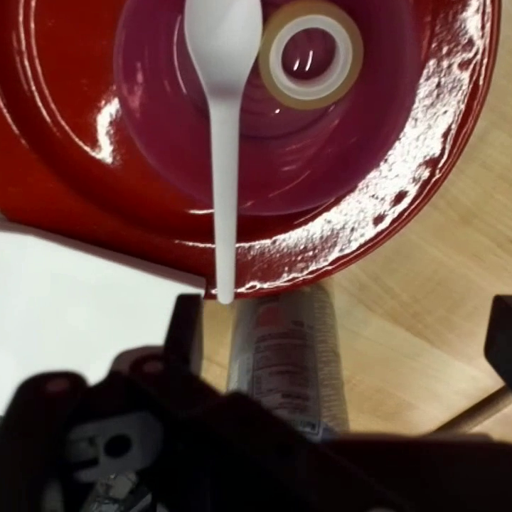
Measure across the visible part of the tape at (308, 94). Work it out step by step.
True span ~ 4.5 cm
Edge pixels: (259, 54), (363, 54)
Span in pixels = 363 - 259 = 104 px
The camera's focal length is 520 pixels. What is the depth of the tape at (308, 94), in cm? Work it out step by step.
Distance from the camera = focal length * true span / span in pixels = 520 * 4.5 / 104 = 22.5 cm
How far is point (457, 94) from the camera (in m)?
0.23
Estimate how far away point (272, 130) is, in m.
0.26
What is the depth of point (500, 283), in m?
0.32
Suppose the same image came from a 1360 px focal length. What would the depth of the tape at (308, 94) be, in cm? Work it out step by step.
Distance from the camera = focal length * true span / span in pixels = 1360 * 4.5 / 104 = 58.8 cm
